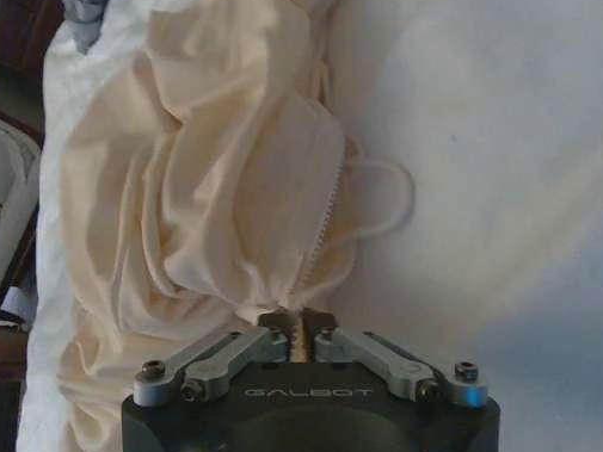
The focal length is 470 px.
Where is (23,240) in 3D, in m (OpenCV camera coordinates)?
(-1.989, 0.104, 3.201)

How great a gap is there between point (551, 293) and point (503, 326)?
2.3cm

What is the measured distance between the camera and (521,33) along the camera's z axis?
21.3 centimetres

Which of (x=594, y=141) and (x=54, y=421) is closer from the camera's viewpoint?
(x=594, y=141)

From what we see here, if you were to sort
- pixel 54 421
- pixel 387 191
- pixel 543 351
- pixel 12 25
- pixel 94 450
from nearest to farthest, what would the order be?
1. pixel 543 351
2. pixel 387 191
3. pixel 94 450
4. pixel 54 421
5. pixel 12 25

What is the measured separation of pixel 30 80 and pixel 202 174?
355.4cm

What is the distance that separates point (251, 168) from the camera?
0.262 m

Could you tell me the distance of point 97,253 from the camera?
0.294 m

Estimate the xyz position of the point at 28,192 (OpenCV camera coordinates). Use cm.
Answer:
(-184.7, -22.5, 301.9)

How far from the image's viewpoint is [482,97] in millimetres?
221

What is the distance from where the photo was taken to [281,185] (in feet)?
0.861

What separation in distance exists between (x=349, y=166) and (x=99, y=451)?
0.257 meters

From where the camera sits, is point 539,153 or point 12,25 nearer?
point 539,153

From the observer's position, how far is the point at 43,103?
3.073 m

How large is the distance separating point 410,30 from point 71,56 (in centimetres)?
120.9

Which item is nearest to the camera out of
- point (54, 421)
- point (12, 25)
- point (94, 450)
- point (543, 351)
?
point (543, 351)

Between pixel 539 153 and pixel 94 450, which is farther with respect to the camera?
pixel 94 450

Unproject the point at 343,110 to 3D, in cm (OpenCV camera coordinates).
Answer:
(2.6, -7.3, 29.6)

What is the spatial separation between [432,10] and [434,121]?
0.067 meters

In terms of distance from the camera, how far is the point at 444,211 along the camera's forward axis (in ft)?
0.739

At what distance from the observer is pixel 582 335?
17.3 cm

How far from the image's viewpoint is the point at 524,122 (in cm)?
20.4

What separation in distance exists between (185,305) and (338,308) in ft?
0.294
